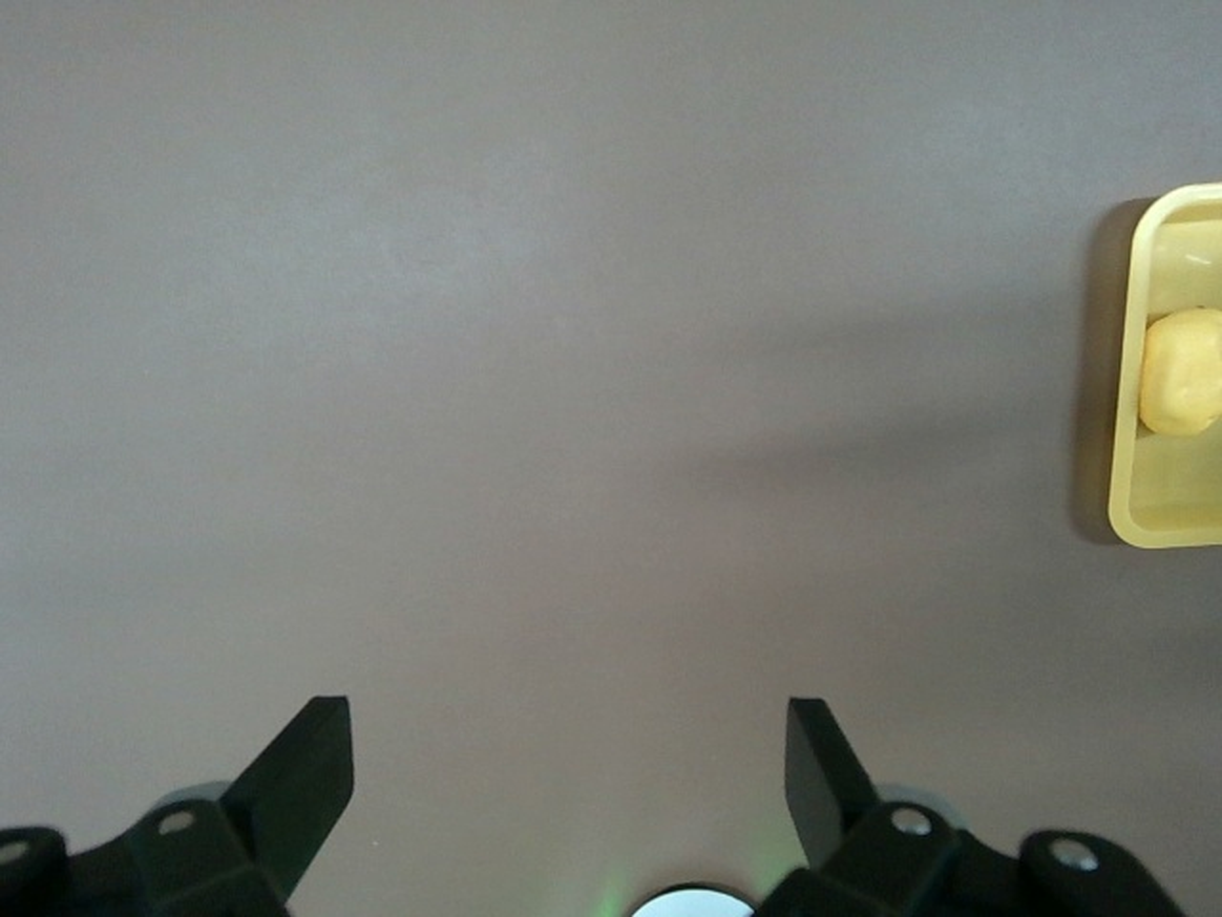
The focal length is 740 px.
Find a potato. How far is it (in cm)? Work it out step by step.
Location: (1184, 371)
Opposite edges: (1179, 312), (1179, 436)
Size in pixels = 436 - 312 = 124 px
Actual size ≈ 8.7 cm
Depth = focal length × actual size / size in pixels = 740 × 8.7 / 124 = 51.9 cm
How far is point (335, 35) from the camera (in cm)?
51.2
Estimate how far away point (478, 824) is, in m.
0.656
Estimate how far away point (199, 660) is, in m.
0.630
